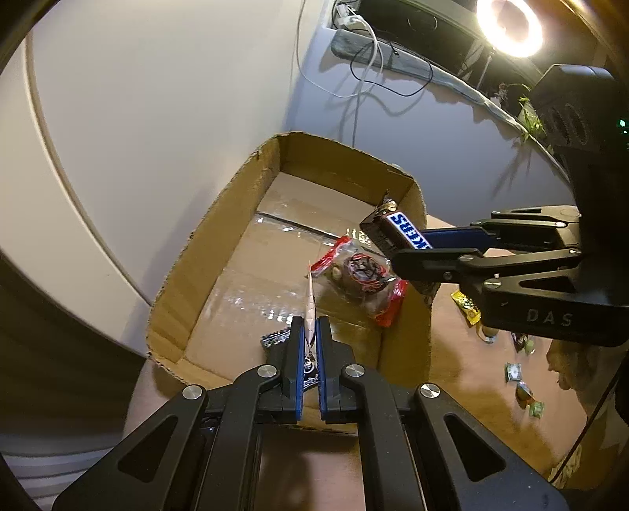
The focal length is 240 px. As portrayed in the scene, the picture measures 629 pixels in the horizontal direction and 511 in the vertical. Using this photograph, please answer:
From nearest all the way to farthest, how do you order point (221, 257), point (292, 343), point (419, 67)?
point (292, 343) → point (221, 257) → point (419, 67)

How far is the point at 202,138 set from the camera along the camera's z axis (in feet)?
0.564

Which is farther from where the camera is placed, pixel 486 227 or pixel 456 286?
pixel 456 286

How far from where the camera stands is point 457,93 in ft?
1.374

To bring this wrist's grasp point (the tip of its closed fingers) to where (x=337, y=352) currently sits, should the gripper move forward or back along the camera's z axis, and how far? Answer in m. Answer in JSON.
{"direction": "back", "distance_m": 0.038}

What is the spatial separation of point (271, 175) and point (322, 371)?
9.15 inches

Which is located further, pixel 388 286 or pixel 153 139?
pixel 388 286

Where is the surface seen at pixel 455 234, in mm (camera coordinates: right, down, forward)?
(95, -15, 133)

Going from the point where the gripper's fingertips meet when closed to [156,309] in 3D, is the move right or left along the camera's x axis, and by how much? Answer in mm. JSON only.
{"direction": "left", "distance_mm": 88}

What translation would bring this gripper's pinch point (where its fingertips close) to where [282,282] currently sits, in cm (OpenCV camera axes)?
(-2.2, -1.3, 7.7)

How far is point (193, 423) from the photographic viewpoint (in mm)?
52

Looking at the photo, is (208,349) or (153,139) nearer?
(153,139)

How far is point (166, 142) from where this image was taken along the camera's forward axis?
0.123 meters

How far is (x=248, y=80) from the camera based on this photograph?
0.675 ft

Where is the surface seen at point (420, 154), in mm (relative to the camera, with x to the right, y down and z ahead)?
(329, -305, 600)

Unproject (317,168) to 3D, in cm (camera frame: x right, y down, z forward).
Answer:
(1.2, -10.8, 27.6)

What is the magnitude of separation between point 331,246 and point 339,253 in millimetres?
28

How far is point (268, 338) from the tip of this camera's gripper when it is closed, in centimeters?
5.7

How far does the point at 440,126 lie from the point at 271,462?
753mm

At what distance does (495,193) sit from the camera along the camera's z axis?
1.991 feet

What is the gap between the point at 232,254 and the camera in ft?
0.696

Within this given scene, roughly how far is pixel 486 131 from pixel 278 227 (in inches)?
26.38

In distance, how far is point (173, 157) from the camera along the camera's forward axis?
0.456 ft

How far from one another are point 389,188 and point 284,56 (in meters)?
0.275

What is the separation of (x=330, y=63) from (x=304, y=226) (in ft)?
1.662

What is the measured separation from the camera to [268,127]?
0.380 metres

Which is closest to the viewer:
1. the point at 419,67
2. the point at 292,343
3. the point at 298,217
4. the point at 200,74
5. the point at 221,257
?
the point at 292,343
